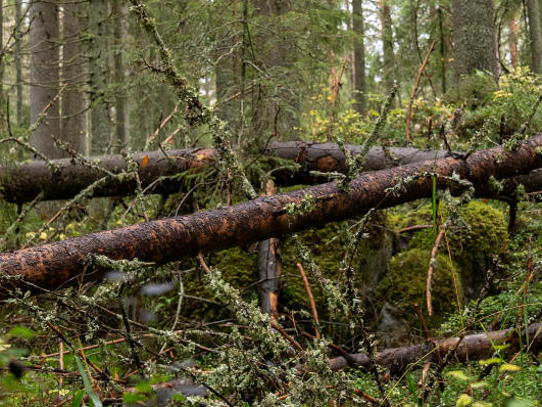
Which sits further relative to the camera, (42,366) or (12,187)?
(12,187)

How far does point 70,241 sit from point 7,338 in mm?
1436

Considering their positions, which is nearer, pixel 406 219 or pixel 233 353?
pixel 233 353

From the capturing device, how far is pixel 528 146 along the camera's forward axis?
496 centimetres

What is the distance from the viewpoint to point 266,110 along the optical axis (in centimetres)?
621

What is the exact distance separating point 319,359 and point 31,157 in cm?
951

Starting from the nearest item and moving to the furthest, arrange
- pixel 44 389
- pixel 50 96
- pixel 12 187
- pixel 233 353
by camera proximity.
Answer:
pixel 233 353 < pixel 44 389 < pixel 12 187 < pixel 50 96

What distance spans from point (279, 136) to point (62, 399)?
347 centimetres

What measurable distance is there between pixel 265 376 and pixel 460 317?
1.12 metres

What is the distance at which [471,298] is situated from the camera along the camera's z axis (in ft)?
19.3

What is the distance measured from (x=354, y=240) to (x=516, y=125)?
4.26 meters

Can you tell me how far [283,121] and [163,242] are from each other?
3320mm

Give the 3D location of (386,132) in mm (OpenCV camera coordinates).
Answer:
(2059, -1255, 10743)

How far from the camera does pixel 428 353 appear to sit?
3745 millimetres

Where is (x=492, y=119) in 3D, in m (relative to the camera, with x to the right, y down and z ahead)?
(1.61, -0.61, 4.35)

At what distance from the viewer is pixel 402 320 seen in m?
5.41

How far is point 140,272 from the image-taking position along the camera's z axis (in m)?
3.34

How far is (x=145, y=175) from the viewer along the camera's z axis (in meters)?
5.96

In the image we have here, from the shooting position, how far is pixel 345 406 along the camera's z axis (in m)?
3.59

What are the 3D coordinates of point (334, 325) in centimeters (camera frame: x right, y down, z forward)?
(57, 109, 530)

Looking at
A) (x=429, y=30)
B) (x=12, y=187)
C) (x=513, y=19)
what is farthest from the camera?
(x=513, y=19)

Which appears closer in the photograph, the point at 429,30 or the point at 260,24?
the point at 260,24

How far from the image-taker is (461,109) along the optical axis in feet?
13.4
